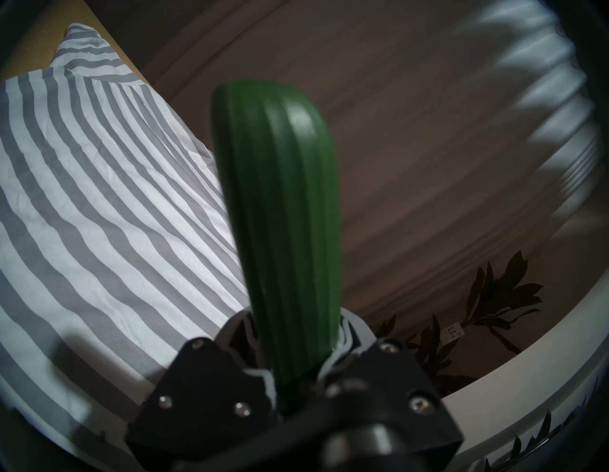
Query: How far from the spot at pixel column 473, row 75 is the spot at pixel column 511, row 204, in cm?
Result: approx 71cm
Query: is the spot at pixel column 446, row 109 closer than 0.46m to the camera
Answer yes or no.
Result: no
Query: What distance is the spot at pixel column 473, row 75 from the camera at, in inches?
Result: I'd say 33in.
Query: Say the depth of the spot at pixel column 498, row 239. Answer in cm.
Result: Somewhere near 119cm.
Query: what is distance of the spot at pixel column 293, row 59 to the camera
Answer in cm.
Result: 81cm.
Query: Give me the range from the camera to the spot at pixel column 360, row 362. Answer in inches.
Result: Roughly 3in from the viewpoint.
